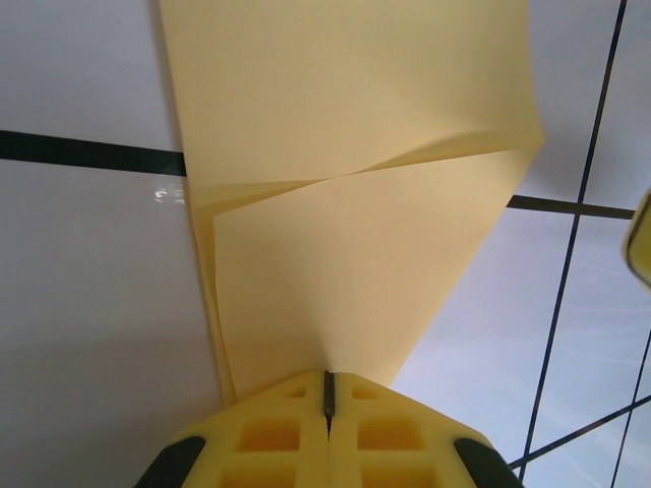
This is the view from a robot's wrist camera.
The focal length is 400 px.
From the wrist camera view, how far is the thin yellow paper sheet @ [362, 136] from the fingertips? around 5.9 cm
